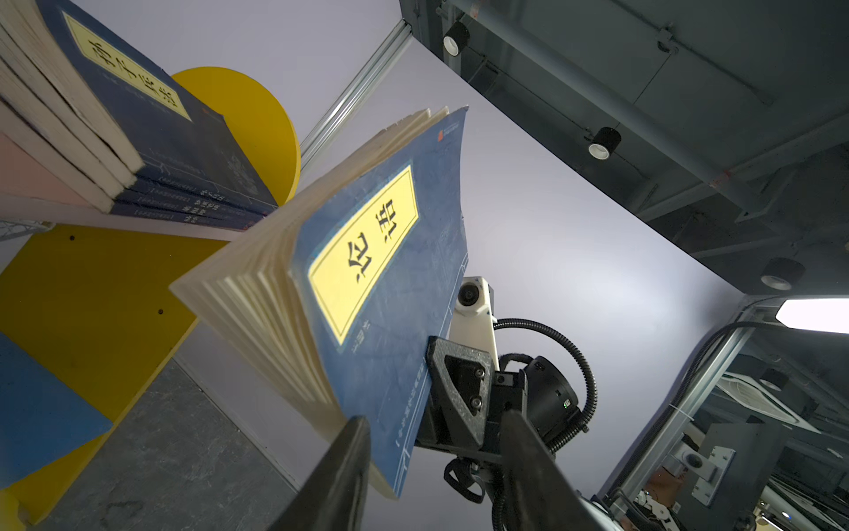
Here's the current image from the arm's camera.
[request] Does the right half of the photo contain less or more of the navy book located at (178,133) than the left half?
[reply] less
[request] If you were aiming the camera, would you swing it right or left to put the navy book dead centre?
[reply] left
